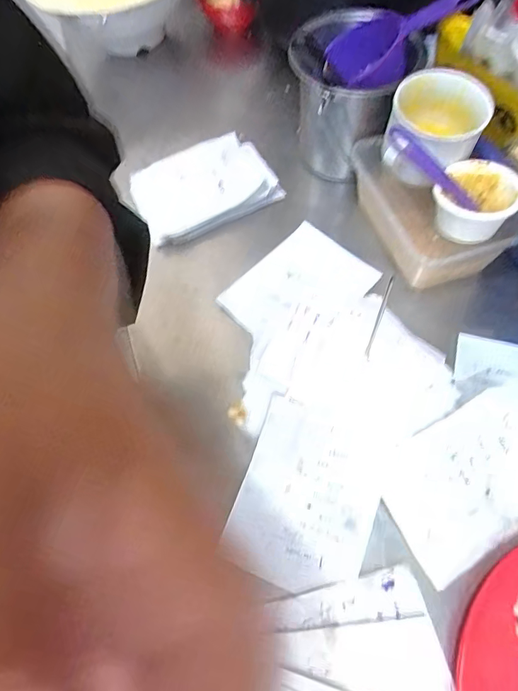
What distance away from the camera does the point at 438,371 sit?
1.227 ft

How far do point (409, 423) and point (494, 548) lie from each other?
0.112m

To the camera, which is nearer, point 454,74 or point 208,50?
point 454,74

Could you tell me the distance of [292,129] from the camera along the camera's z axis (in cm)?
58.1

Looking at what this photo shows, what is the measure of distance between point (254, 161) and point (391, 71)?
7.43 inches

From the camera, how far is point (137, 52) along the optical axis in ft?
2.115

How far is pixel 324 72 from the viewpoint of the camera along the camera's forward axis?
1.355 feet

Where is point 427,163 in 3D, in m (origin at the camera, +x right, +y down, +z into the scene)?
(0.150, -0.162, 0.403)

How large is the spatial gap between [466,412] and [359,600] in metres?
0.161

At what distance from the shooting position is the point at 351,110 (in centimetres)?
44.9

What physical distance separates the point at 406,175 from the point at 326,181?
0.421 feet

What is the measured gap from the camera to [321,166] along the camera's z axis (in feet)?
1.731

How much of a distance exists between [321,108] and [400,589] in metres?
0.429

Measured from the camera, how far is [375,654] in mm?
314

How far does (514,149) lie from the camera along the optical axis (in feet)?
1.343

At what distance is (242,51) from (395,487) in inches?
24.54

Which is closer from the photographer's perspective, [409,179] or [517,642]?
[517,642]

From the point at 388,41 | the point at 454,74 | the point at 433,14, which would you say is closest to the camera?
the point at 454,74

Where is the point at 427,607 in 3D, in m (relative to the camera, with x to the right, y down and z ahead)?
(0.121, 0.188, 0.325)

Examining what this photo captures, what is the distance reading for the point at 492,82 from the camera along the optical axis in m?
0.401

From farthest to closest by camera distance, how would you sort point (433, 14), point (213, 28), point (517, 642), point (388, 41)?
1. point (213, 28)
2. point (388, 41)
3. point (433, 14)
4. point (517, 642)

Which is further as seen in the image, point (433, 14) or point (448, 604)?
point (433, 14)

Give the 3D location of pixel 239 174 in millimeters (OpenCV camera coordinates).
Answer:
(-22, -193, 513)
